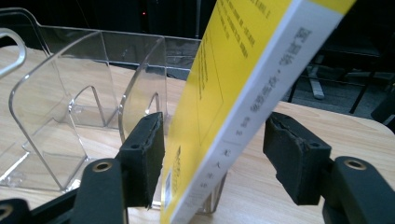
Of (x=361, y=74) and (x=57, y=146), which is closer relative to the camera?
(x=57, y=146)

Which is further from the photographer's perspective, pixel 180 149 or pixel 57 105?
pixel 57 105

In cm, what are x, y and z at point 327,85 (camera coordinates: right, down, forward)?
(110.5, -22.4, 170.6)

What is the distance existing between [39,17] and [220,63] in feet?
4.907

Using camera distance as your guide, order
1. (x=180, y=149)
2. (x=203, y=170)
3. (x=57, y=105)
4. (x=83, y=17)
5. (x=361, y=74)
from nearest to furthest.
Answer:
(x=203, y=170) < (x=180, y=149) < (x=57, y=105) < (x=83, y=17) < (x=361, y=74)

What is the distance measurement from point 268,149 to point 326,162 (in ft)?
0.086

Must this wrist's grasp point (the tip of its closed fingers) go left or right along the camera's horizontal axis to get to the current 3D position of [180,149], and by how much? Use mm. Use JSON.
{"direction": "left", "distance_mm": 22}

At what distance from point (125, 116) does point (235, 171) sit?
0.158 m

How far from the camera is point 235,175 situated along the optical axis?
24.2 cm

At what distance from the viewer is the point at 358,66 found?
1710mm

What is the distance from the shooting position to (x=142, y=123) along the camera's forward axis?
0.092m

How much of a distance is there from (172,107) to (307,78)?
1784 millimetres

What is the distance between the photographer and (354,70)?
1750 mm

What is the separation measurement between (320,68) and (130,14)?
1.700 metres

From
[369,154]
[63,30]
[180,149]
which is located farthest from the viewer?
[369,154]

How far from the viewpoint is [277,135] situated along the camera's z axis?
85 mm

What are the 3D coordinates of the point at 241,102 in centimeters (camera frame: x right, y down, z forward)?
(1.7, -0.4, 7.9)

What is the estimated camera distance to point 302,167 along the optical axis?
0.230ft

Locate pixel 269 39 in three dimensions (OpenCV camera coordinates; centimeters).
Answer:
(2.4, -2.4, 6.6)

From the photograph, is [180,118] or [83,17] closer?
[180,118]

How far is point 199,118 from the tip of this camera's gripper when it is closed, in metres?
0.021

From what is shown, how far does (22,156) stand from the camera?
0.800 ft

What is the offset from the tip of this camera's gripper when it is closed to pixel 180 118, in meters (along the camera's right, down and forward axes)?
(-0.026, 0.000, 0.090)

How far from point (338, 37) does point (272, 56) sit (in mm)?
1688

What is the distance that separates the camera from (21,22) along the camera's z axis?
0.725ft

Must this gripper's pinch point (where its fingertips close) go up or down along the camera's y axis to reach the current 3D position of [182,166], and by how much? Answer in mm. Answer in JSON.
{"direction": "down", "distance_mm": 33}

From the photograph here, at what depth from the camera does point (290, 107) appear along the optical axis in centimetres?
35.4
